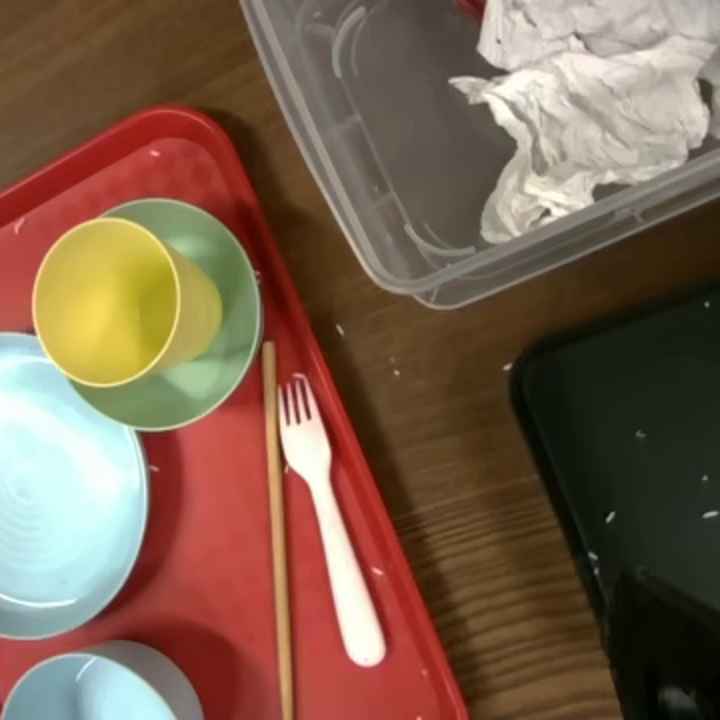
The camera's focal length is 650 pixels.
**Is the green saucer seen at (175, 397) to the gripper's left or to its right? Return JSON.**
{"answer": "left"}

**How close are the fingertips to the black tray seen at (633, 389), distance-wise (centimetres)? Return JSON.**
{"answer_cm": 28.3}

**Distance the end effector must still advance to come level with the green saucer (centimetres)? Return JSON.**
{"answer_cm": 23.0}

